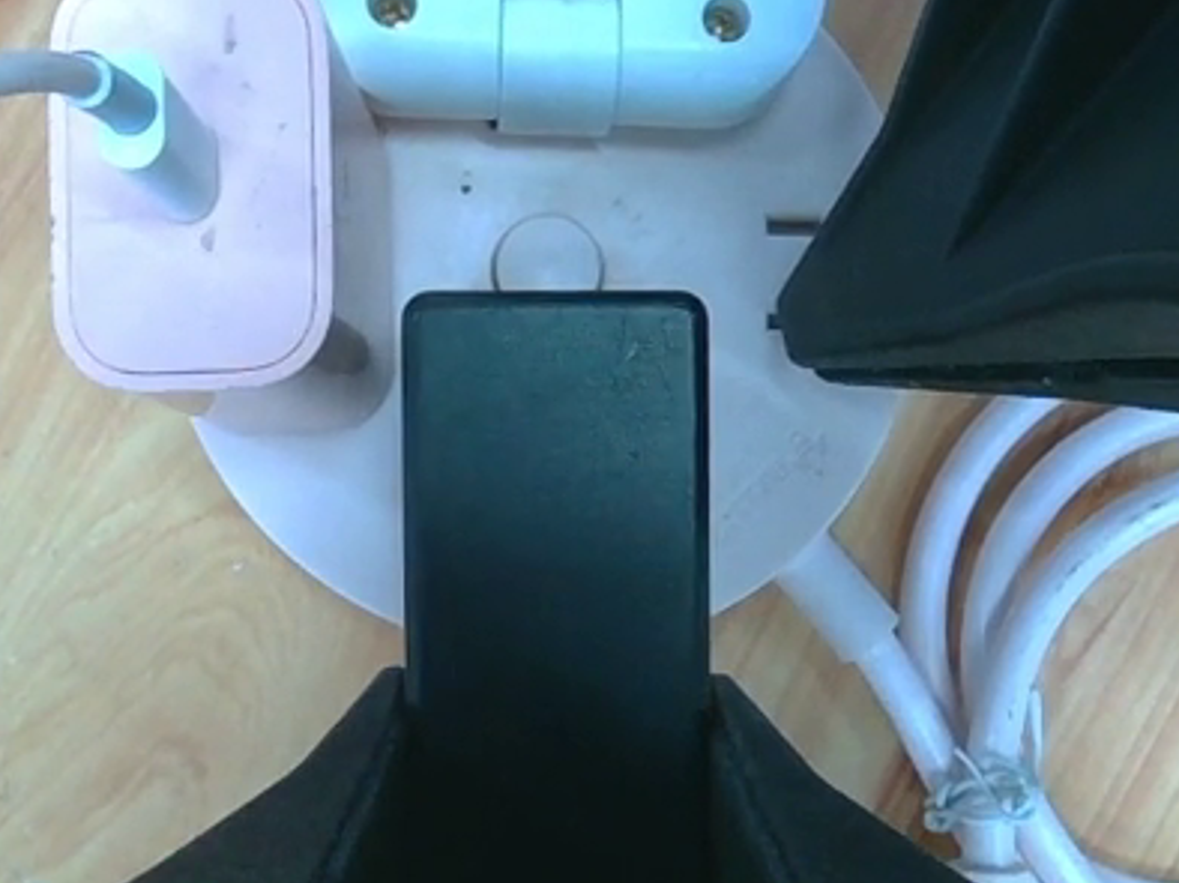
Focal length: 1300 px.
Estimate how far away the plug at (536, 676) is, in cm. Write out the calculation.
True size ≈ 2.9 cm
Edges: (405, 676), (710, 676)
Size in the image = 710 - 405 = 305 px
Depth = focal length * true size / size in the image = 1300 * 2.9 / 305 = 12.4 cm
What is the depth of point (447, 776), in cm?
12.4
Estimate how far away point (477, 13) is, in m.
0.15
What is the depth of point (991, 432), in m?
0.20
